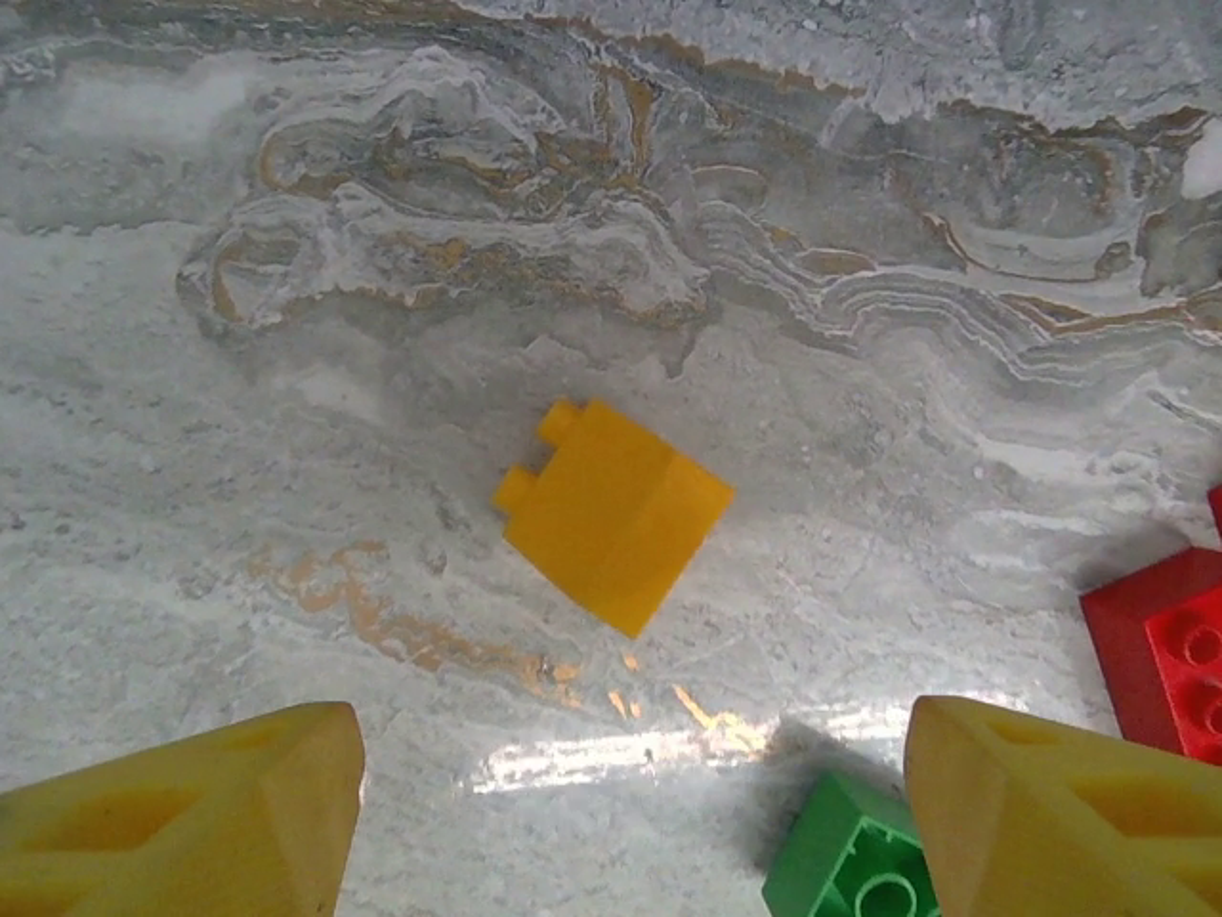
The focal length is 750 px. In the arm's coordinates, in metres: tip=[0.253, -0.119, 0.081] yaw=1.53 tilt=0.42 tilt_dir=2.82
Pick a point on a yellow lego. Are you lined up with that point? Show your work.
Yellow lego: at (617, 514)
Where the gripper would land: (592, 610)
Gap right in the picture ~ 0.003 m
Gap up in the picture ~ 0.024 m
Picture right, in the arm's axes = (cos(yaw), sin(yaw)) = (cos(1.53), sin(1.53)) = (0.041, 0.999)
Picture up, in the arm's axes = (-sin(yaw), cos(yaw)) = (-0.999, 0.041)
Move = gap right * picture right + gap up * picture up = 0.003 * (0.041, 0.999) + 0.024 * (-0.999, 0.041) = (-0.024, 0.004) m
Goal = tip + move = (0.253, -0.119) + (-0.024, 0.004) = (0.229, -0.115) m
Length of the move = sqrt((-0.024)**2 + 0.004**2) = 0.024 m
Lined up (within 0.02 m)? 0.024 >= 0.02, so no
